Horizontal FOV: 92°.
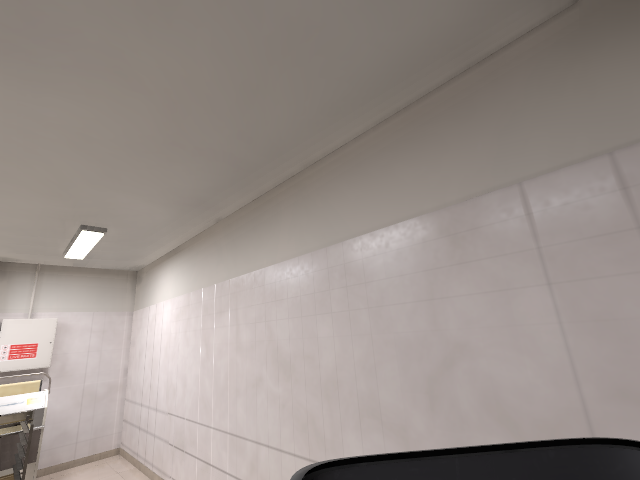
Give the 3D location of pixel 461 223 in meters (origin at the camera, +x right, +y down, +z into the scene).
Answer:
(0.696, -0.081, 1.511)

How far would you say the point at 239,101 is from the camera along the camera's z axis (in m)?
1.718

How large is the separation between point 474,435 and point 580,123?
137.7 centimetres

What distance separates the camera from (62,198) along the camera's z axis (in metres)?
2.649

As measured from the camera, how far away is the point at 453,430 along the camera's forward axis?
1397 millimetres

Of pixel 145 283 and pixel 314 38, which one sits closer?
pixel 314 38

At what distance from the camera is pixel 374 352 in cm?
175.2

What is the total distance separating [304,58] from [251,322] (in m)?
2.055

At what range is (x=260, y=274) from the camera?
2682mm

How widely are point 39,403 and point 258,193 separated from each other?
3235mm

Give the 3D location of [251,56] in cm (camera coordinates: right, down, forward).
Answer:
(-32.3, -86.5, 144.8)

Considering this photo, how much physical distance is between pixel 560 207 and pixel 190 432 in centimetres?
366.3

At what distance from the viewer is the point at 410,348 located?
63.06 inches

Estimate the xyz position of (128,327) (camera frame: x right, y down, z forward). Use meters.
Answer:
(-3.186, 1.456, 5.109)

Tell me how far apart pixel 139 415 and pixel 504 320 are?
16.085 feet

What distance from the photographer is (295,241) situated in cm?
241.9

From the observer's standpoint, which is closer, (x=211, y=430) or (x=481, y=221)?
(x=481, y=221)

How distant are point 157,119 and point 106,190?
1169mm

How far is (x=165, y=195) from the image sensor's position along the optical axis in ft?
8.989

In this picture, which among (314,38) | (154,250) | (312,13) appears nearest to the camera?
(312,13)

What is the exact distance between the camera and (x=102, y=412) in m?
4.602

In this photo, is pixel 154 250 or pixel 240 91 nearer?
pixel 240 91

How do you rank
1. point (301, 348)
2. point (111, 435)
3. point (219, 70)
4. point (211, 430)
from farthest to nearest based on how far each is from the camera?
point (111, 435)
point (211, 430)
point (301, 348)
point (219, 70)
